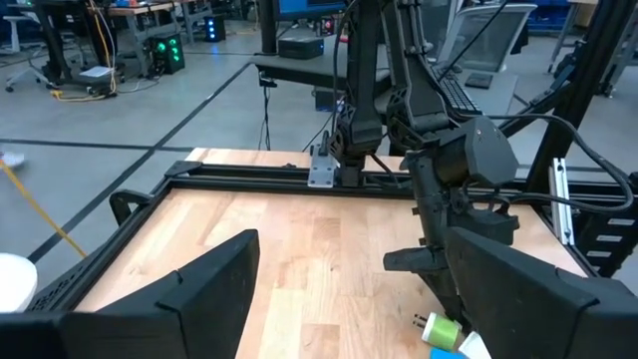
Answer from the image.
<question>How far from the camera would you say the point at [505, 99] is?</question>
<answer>98 cm</answer>
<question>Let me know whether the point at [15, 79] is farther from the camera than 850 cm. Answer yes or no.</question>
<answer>no</answer>
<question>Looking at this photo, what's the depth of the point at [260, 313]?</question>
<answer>42 cm</answer>
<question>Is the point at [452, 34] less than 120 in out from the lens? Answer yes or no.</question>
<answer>yes</answer>
